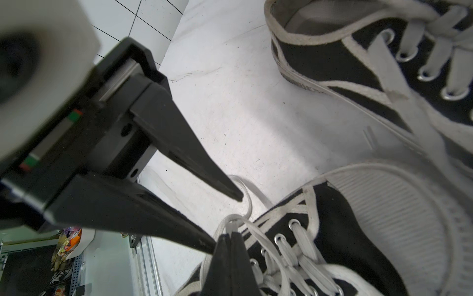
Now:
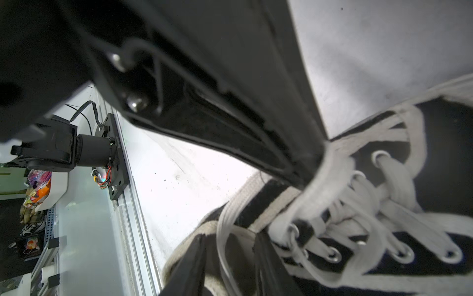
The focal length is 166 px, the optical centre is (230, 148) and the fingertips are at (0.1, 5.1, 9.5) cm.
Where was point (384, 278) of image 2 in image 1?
out of view
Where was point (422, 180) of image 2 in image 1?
[318, 242]
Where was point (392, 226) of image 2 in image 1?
[305, 275]
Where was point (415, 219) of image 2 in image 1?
[315, 270]
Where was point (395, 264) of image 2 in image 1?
out of view
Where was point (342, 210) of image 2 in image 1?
[274, 264]
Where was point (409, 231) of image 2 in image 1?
[312, 279]
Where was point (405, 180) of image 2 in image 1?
[308, 241]
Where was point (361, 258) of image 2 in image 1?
out of view
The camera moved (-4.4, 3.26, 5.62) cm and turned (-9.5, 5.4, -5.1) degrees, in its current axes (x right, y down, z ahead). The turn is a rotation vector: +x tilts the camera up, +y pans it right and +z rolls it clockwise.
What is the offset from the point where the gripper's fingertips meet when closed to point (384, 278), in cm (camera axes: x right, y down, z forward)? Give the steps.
Same point in image 1: out of view, so can't triangulate
Estimated depth ≈ 7.9 cm
Right of the camera ≈ 7.4 cm
Down from the camera ≈ 5.8 cm
From the fingertips = (right, down, depth) - fingertips = (7.4, 5.8, 7.9) - (0.1, 5.1, 9.5) = (7.3, 0.7, -1.6) cm
Between the fingers? no
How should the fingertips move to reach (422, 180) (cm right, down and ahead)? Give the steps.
Same point in image 1: (318, 242)
Lens distortion: small
Without the rotation = (318, 242) rotated by (9.5, -5.4, 5.1) degrees = (287, 211)
Shift in x = 287 - 422 = -135 px
Pixels from centre = 287 - 230 = 57 px
Depth = (focal length * move right - pixels from centre * move ahead) / shift = (166 * (-4.4) - 57 * 5.62) / (-135) = (-730.4 - 320.34) / (-135) = -1050.74 / (-135) = 7.8 cm
Right of the camera = (x - centre x) * depth / focal length = (422 - 230) * 7.8 / 166 = 9.0 cm
Down from the camera = (y - centre y) * depth / focal length = (180 - 148) * 7.8 / 166 = 1.5 cm
From the fingertips = (right, down, depth) - fingertips = (9.0, 1.5, 7.8) - (0.1, 5.1, 9.5) = (8.9, -3.6, -1.7) cm
Between the fingers? no
